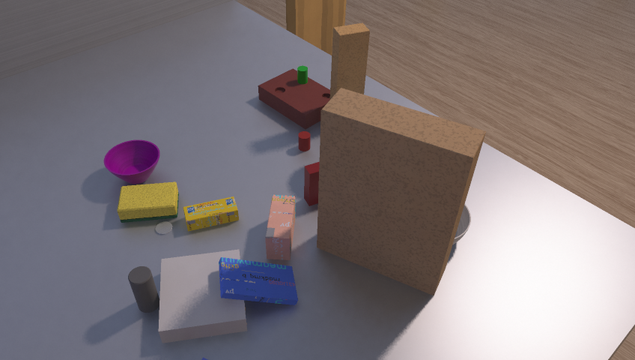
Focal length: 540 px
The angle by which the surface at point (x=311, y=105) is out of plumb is 90 deg.
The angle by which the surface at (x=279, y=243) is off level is 90 deg.
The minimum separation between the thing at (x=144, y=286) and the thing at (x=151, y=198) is 14 cm.
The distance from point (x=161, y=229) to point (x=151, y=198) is 5 cm.
